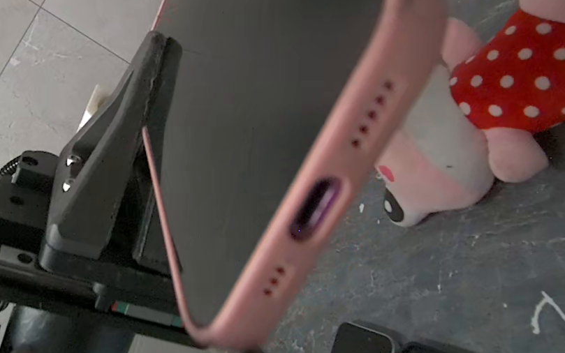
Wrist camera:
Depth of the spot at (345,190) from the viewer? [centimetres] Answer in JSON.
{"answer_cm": 7.8}
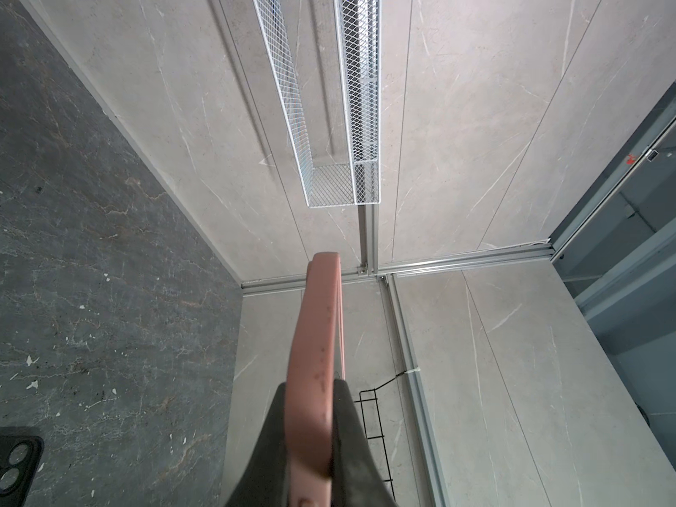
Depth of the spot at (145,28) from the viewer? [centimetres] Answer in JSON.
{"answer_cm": 35.7}
